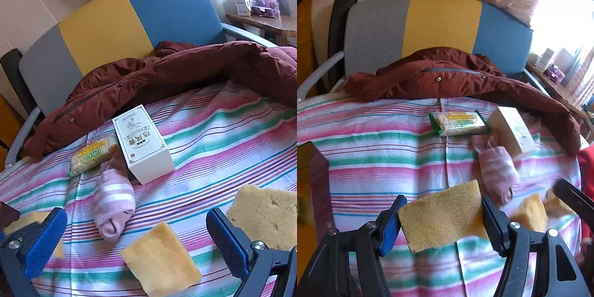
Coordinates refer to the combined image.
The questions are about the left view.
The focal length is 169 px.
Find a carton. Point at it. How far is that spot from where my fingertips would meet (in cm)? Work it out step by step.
Where the fingertips would meet: at (137, 205), depth ≈ 12.9 cm
Carton: at (145, 145), depth ≈ 20.1 cm
Ahead = object depth − fingertip depth = 20.1 − 12.9 = 7.2 cm
Right of the fingertips ≈ 1.0 cm
Down from the fingertips ≈ -5.3 cm
Straight-line distance = √(ahead² + right² + down²) = √(7.2² + 1.0² + (-5.3)²) = 9.0 cm
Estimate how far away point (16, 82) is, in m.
0.840
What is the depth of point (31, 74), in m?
0.769
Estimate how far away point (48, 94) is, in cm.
84.2
